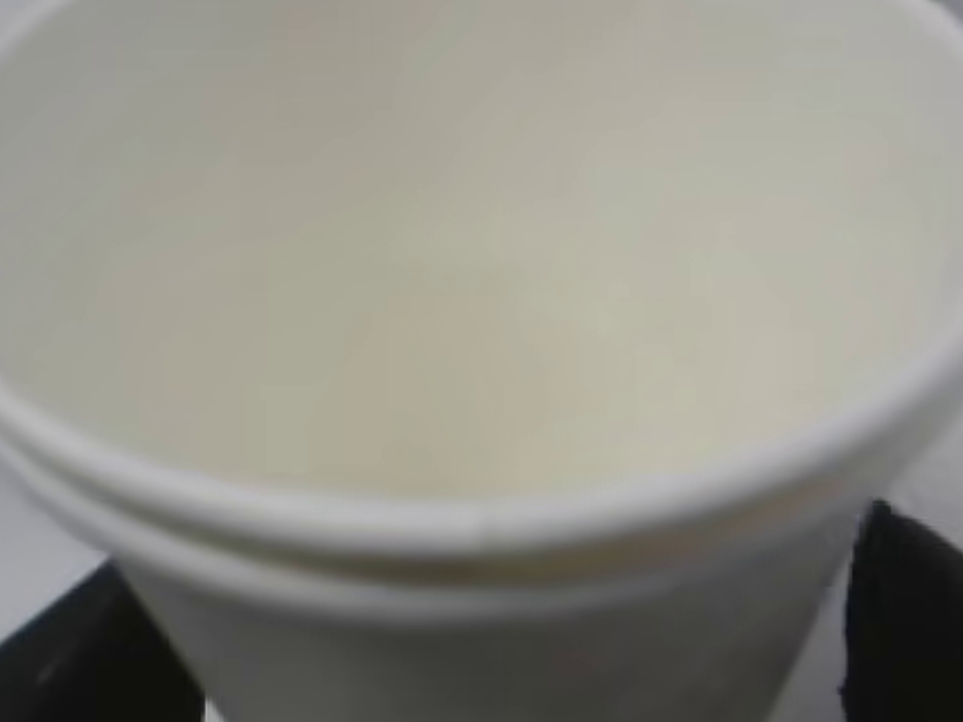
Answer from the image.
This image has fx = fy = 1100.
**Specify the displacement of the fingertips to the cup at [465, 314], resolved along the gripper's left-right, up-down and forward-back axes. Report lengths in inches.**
0 inches left, 1 inch up and 1 inch forward in the gripper frame.

